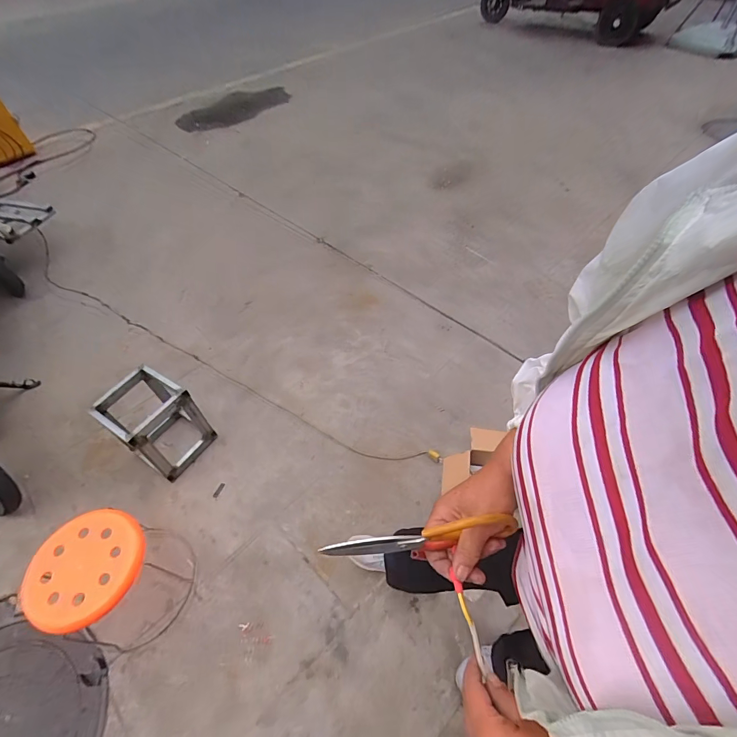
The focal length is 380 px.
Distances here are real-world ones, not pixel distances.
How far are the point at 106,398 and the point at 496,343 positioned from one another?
1.640 m

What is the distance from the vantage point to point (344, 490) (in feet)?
4.616

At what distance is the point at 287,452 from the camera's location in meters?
1.489

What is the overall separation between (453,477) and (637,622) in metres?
1.236

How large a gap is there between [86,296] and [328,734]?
2.341m

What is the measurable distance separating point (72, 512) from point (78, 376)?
742 mm

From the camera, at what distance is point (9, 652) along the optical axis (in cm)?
114.6

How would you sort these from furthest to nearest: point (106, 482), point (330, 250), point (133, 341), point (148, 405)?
point (330, 250) → point (133, 341) → point (148, 405) → point (106, 482)

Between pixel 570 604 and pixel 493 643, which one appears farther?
pixel 493 643

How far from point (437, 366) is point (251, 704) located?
133.6cm

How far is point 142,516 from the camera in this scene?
137.9 cm

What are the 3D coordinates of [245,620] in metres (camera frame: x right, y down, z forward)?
(-0.378, 0.773, 1.172)

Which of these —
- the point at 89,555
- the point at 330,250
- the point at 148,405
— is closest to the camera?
the point at 89,555

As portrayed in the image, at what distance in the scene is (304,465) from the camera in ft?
4.826

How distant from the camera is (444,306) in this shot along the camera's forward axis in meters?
2.020

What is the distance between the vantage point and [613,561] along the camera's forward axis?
0.209m

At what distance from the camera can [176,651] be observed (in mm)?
1130

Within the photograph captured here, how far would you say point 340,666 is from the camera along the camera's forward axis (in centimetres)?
108.1

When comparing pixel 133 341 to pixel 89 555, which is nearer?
pixel 89 555

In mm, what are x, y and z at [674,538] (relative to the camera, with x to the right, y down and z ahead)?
(148, 82, 185)

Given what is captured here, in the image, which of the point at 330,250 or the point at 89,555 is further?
the point at 330,250

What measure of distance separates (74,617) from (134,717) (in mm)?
365

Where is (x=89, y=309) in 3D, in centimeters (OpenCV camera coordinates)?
(-156.0, -32.7, 213.9)
